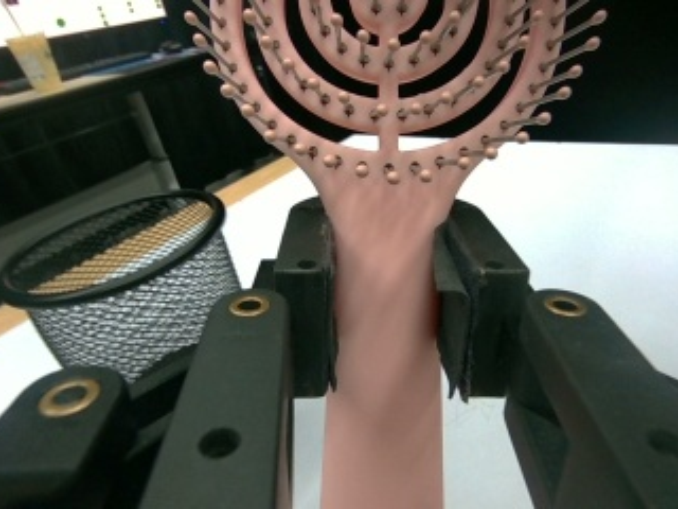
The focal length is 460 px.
how far away is point [9, 81] from the camera in this shot
(Unit: m) Reply in plain English.
1.323 meters.
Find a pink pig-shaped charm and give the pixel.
I'd need a view that shows the pink pig-shaped charm, and this one doesn't.
Which is the more distant of point [121, 355] and point [501, 191]? Reply in plain English.
Point [501, 191], it's more distant.
Locate a pink plastic hairbrush with one point.
[384, 213]
